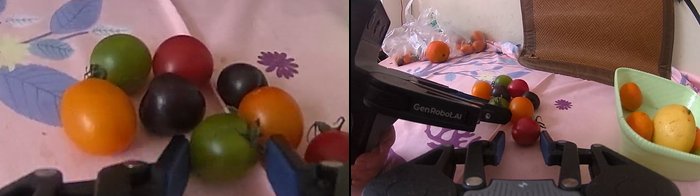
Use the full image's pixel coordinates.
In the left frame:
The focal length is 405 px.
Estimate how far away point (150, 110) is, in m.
0.165
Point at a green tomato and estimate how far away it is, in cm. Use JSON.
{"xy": [224, 147], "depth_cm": 14.7}
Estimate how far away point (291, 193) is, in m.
0.111
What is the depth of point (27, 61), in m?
0.192
